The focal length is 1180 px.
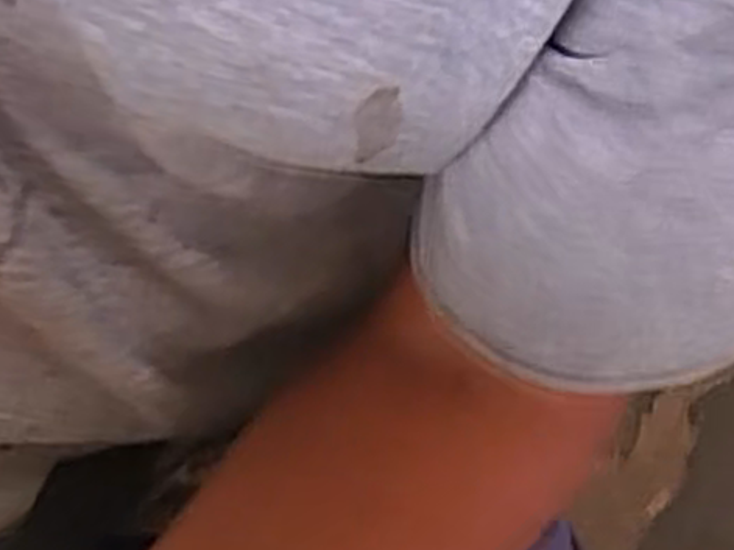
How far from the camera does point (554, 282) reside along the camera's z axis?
0.278 meters

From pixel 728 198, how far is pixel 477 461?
95 millimetres

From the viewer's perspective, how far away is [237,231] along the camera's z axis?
1.102ft

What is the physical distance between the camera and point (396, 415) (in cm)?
32.1

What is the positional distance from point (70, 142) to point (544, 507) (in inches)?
5.96

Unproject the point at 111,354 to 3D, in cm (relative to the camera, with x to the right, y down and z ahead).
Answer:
(-6.4, 2.0, 32.5)

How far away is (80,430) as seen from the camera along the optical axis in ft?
1.149

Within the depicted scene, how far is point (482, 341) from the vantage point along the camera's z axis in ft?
0.986

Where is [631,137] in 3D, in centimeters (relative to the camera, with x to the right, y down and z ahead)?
(5.6, -2.9, 24.3)

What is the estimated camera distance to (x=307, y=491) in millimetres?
325

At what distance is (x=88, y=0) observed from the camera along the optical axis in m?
0.225

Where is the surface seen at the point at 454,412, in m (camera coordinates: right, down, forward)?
(0.024, 0.036, 0.314)

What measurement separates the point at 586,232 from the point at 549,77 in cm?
3.8

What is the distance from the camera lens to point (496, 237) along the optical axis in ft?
0.903

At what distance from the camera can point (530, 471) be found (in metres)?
0.316
